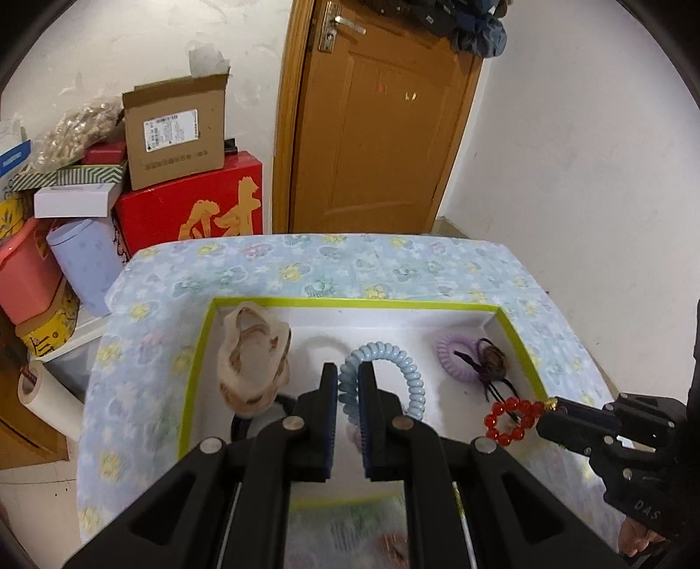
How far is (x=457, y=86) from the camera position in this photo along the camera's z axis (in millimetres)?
833

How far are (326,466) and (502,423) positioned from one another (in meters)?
0.19

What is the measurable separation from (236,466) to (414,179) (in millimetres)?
1272

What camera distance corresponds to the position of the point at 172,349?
7.67 inches

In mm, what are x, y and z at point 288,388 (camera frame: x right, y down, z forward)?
(-43, 66, 191)

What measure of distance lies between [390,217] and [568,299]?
0.92 meters

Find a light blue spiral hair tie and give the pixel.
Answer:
(409, 377)

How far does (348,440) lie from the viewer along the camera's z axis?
0.556 feet

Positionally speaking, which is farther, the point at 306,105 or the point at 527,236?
the point at 527,236

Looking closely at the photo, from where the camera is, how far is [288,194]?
2.876ft

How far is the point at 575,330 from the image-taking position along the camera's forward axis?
869 millimetres

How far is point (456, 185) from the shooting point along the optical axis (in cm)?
130.0

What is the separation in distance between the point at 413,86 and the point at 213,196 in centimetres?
82.5

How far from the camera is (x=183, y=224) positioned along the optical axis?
1.905 ft

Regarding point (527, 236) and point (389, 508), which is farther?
point (527, 236)

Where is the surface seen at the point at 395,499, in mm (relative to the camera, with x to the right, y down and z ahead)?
(33, 134, 142)

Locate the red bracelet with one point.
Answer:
(509,420)

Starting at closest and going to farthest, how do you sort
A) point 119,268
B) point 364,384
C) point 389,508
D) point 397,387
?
1. point 364,384
2. point 389,508
3. point 397,387
4. point 119,268

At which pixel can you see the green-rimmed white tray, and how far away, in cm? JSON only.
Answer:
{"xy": [350, 301], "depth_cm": 22.5}

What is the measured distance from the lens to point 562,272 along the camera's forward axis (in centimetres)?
87.7
